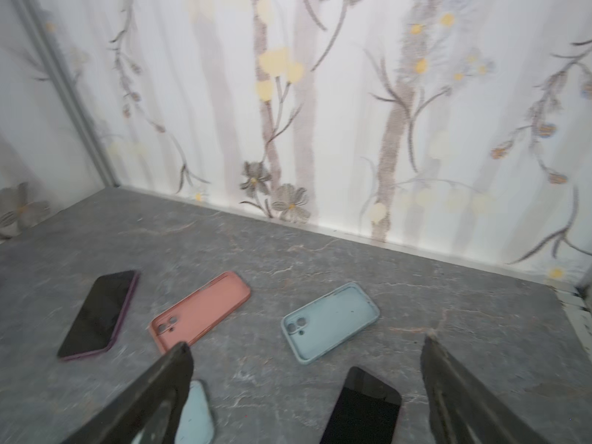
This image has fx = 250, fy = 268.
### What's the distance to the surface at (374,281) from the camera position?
46.4 centimetres

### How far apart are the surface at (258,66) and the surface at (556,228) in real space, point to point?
61.8 centimetres

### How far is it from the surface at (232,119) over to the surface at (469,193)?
50.6 centimetres

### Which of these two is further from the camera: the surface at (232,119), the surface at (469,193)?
The surface at (232,119)

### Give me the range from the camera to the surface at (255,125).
54.8 centimetres

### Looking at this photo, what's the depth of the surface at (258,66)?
48.0 centimetres

